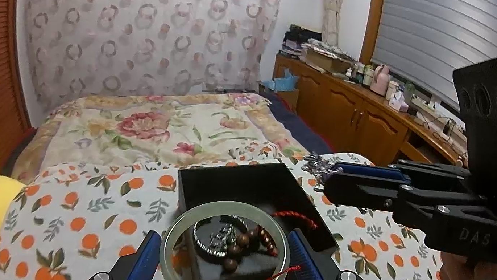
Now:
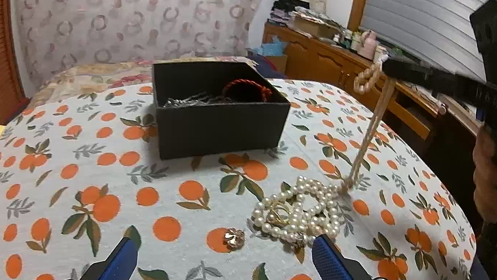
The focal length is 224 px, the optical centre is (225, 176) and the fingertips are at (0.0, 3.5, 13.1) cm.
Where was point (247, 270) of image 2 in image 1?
out of view
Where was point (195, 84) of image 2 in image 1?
[226, 190]
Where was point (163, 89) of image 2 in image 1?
[190, 190]
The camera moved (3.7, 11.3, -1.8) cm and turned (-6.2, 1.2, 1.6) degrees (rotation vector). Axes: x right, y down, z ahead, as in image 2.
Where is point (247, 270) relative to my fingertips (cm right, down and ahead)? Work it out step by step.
Match in image 1: out of view, so can't triangulate
Depth ≈ 14.4 cm
Right of the camera ≈ 1.5 cm
Down from the camera ≈ 6.5 cm
Offset = (right, down, depth) - fingertips = (1.5, 6.5, 14.4) - (0.0, 3.5, 13.1) = (1.5, 3.0, 1.3) cm
Would closing now pinch that exact spot? no
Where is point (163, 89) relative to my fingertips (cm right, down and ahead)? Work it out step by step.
Match in image 1: (190, 190)
Lens distortion: too large to triangulate
Depth ≈ 26.9 cm
Right of the camera ≈ -8.1 cm
Down from the camera ≈ -11.4 cm
Offset = (right, down, depth) - fingertips = (-8.1, -11.4, 26.9) - (0.0, 3.5, 13.1) = (-8.1, -14.9, 13.8) cm
Would closing now pinch that exact spot? no
